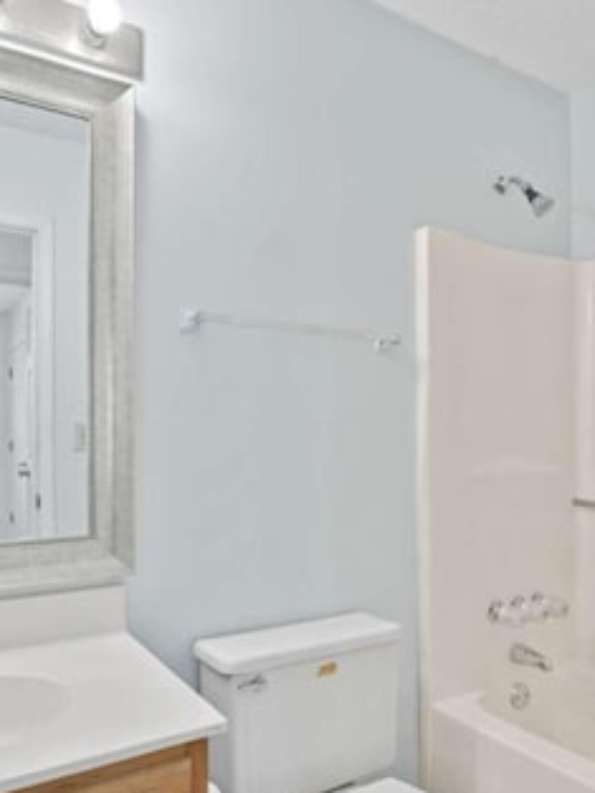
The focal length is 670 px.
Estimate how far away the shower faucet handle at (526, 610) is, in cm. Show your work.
Opposite edges: (486, 615), (567, 602)
True size ≈ 25.9 cm
Size in the image = √((567 − 486)² + (615 − 602)²) = 82 px
Depth = focal length × true size / size in the image = 670 × 25.9 / 82 = 211.6 cm
